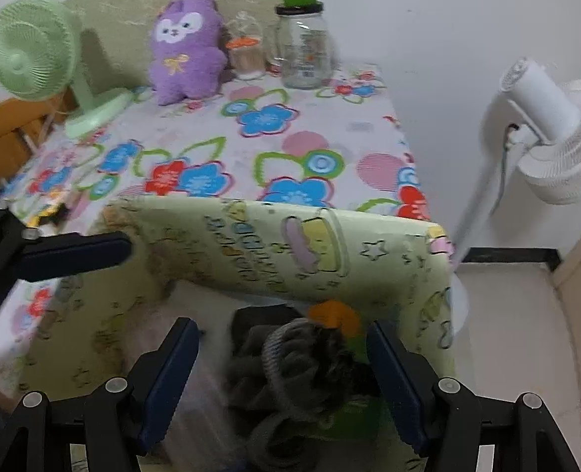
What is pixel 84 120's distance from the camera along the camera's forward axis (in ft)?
1.555

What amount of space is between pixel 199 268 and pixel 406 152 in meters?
0.264

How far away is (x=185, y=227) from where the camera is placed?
0.170 meters

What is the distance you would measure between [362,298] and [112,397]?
14.8 cm

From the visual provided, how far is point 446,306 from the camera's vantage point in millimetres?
110

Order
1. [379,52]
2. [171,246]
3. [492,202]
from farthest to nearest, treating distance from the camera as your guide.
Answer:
[492,202]
[379,52]
[171,246]

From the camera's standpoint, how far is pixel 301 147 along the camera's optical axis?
346mm

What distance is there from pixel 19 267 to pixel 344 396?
0.464 feet

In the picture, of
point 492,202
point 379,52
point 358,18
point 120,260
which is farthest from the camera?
point 492,202

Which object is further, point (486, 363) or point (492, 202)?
point (486, 363)

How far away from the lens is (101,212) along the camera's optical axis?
0.163 m

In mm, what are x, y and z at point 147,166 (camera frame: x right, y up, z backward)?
(-184, 91, -360)

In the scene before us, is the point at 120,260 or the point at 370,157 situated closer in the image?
the point at 120,260

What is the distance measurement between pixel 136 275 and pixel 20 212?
371 mm

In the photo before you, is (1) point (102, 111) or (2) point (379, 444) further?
(1) point (102, 111)

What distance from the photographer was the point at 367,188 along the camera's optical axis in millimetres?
294

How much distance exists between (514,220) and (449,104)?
544 millimetres

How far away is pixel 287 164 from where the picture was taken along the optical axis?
328 mm

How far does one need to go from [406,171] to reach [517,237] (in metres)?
0.928

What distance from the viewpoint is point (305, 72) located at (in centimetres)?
42.1

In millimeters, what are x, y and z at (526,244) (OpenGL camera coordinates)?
(908, -26, -924)

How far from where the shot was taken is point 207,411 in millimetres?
127

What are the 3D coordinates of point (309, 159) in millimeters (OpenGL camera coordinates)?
(21, 84, -330)
